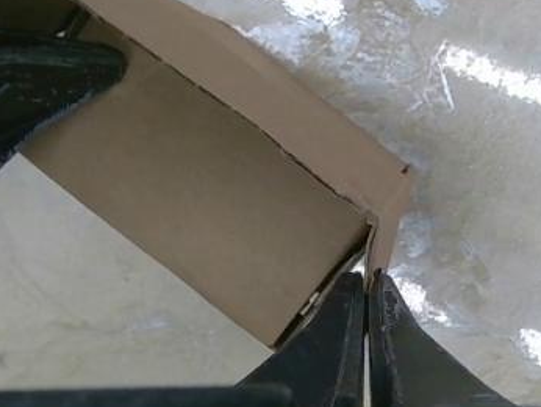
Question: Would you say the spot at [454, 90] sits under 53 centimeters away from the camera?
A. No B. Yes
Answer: B. Yes

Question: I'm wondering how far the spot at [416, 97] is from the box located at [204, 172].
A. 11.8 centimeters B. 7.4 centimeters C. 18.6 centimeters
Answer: A. 11.8 centimeters

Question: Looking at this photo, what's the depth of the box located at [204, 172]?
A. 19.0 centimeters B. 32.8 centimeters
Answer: A. 19.0 centimeters

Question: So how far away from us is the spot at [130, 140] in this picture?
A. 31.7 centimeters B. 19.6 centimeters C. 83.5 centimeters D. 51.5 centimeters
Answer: B. 19.6 centimeters

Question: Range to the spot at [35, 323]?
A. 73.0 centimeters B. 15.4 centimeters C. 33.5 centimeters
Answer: C. 33.5 centimeters

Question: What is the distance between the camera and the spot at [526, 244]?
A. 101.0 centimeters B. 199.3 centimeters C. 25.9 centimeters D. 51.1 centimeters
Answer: C. 25.9 centimeters

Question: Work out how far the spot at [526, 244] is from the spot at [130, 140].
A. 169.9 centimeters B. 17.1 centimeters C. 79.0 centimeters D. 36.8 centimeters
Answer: B. 17.1 centimeters

